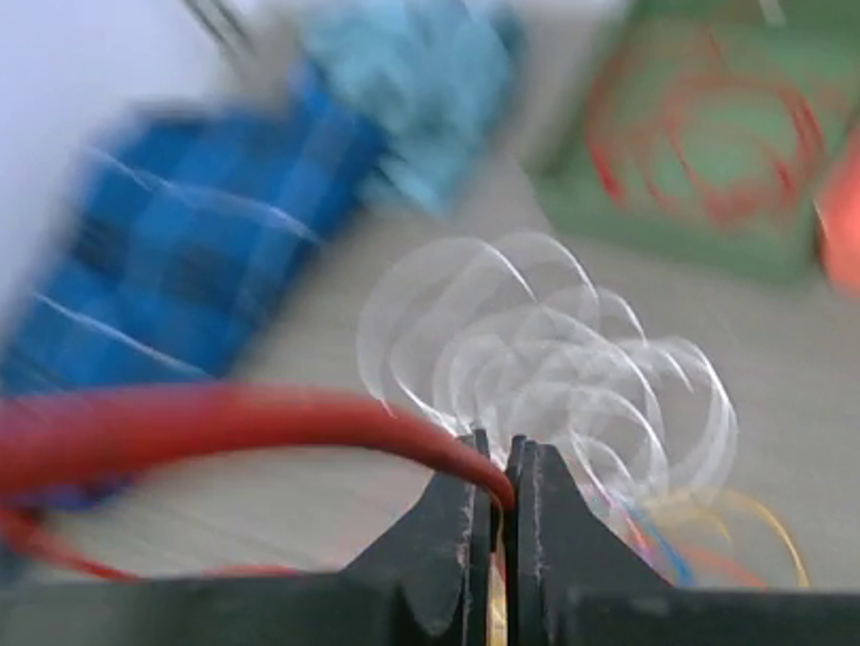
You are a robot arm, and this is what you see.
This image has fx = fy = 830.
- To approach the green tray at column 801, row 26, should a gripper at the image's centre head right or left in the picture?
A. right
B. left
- A
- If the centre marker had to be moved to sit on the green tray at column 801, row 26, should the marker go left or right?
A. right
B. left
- A
